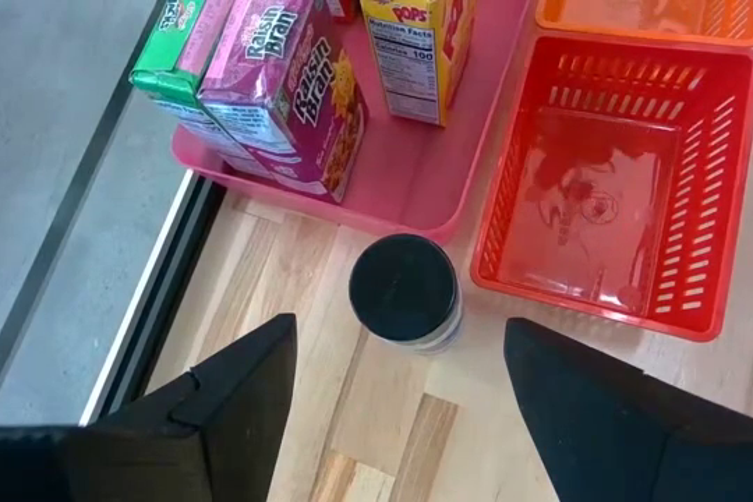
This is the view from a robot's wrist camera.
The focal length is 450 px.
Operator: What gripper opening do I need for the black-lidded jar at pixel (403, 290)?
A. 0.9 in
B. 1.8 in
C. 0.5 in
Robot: B
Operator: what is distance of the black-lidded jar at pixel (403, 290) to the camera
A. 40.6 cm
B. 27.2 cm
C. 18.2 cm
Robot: C
